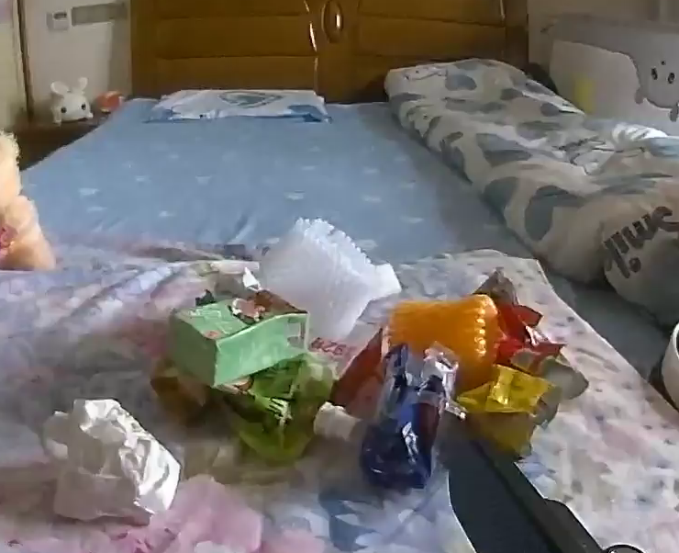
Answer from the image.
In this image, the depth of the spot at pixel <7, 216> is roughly 0.60 meters.
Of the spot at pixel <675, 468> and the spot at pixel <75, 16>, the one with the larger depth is the spot at pixel <75, 16>.
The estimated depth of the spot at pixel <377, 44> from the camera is 2.34 meters.
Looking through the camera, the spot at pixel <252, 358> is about 0.36 meters away.
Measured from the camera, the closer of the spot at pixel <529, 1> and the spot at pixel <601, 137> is the spot at pixel <601, 137>.
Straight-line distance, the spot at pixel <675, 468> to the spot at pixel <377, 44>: 2.31 meters.
